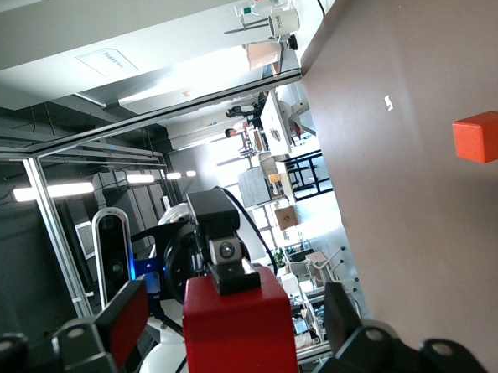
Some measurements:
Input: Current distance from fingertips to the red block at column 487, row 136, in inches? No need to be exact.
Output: 14 in
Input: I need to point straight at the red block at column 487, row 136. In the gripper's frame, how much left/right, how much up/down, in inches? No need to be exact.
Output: right 11 in / up 3 in
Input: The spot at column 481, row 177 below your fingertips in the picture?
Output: no
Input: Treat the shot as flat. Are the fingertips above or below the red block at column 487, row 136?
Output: below
